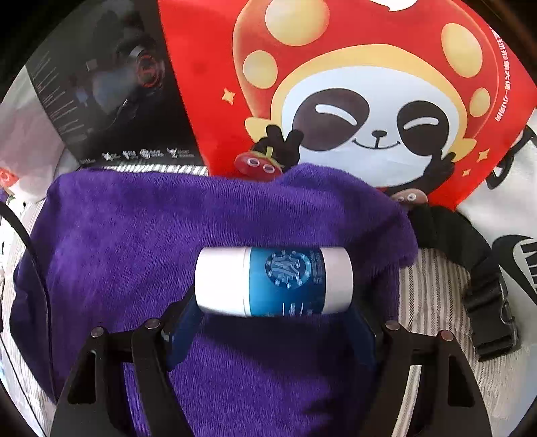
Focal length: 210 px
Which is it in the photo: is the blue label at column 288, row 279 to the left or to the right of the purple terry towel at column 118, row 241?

right

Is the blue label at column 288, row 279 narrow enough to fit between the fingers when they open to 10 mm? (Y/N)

N

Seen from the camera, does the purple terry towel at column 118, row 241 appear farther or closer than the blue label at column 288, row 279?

farther

